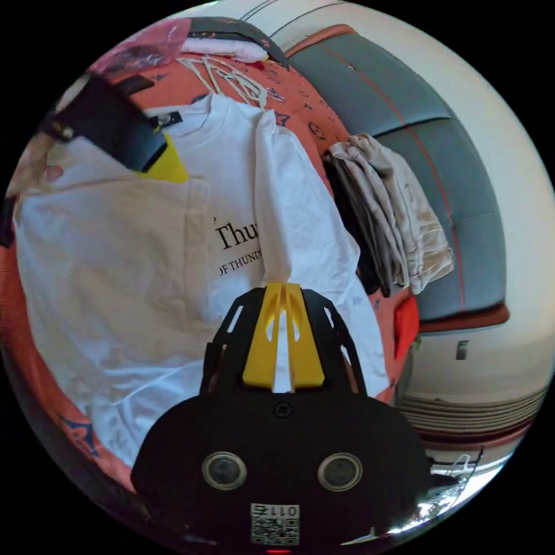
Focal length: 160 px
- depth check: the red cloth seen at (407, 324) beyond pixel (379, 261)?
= yep
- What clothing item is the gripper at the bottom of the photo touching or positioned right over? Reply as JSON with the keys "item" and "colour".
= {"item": "shirt", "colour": "white"}
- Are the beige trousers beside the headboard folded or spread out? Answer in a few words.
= Folded
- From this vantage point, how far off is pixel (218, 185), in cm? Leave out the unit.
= 17.3
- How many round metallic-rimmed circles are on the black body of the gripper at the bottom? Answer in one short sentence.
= There are two round metallic-rimmed circles.
